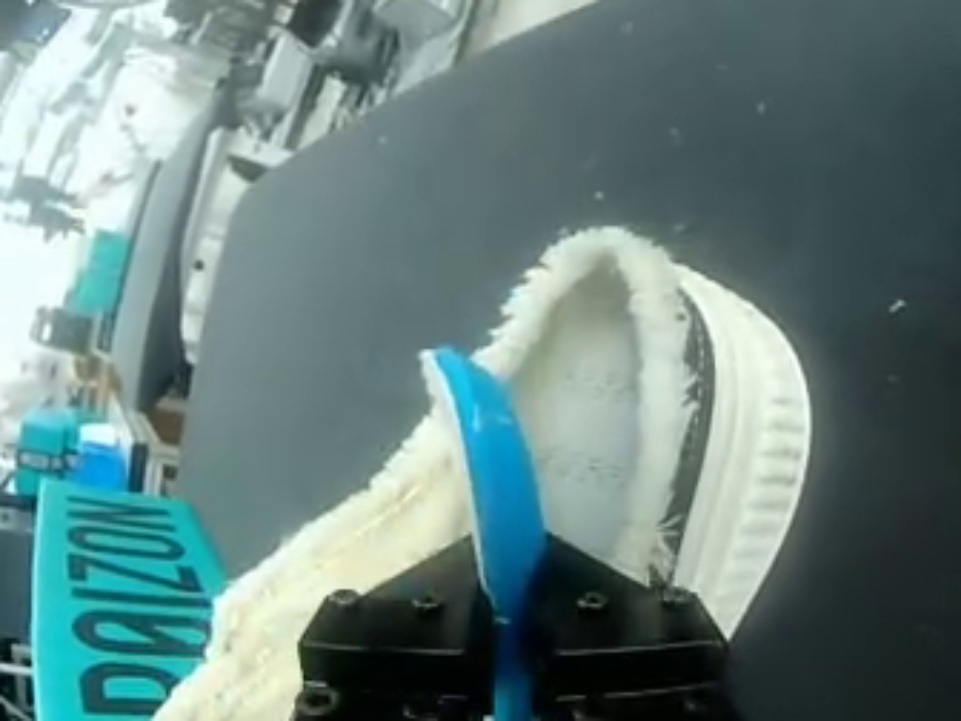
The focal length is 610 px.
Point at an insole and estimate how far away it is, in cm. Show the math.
Location: (490, 479)
Edge pixels: (474, 554), (548, 541)
Size in the image = √((548 − 474)² + (554 − 541)²) = 75 px
Actual size ≈ 1.3 cm
Depth = focal length × actual size ÷ size in the image = 610 × 1.3 ÷ 75 = 10.6 cm
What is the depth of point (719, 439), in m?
0.114
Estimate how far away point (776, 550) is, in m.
0.128
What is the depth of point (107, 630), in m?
0.264
